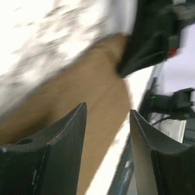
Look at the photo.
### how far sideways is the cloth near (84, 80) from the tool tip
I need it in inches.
Left: 1.2 in

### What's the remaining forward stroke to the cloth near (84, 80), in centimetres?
5.3 cm

